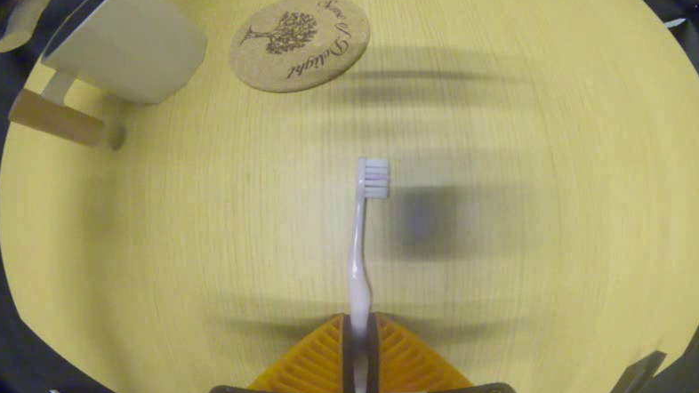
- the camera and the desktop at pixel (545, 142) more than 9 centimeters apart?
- yes
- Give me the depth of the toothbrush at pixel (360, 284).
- about 15.5 centimeters
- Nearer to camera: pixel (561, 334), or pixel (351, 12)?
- pixel (561, 334)
